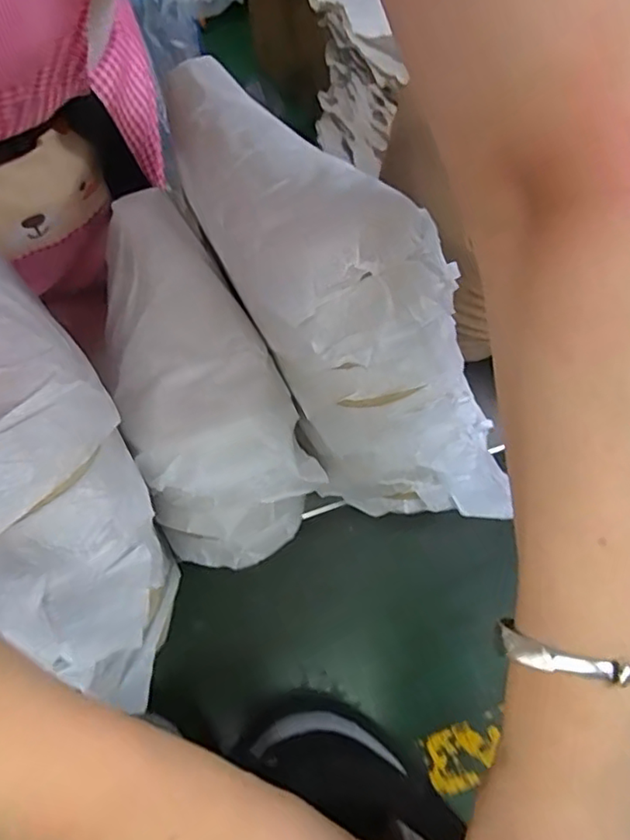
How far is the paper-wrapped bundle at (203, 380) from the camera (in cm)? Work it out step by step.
Opposite edges: (113, 205), (268, 558)
Physical size ≈ 23.4 cm
Size in pixels = √((268 - 113)² + (558 - 205)²) = 386 px
Focal length ≈ 590 px
Depth = focal length × physical size / size in pixels = 590 × 23.4 / 386 = 35.8 cm
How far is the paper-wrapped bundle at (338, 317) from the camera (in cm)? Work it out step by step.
Opposite edges: (210, 58), (432, 510)
Physical size ≈ 27.3 cm
Size in pixels = √((432 - 210)² + (510 - 58)²) = 504 px
Depth = focal length × physical size / size in pixels = 590 × 27.3 / 504 = 32.0 cm
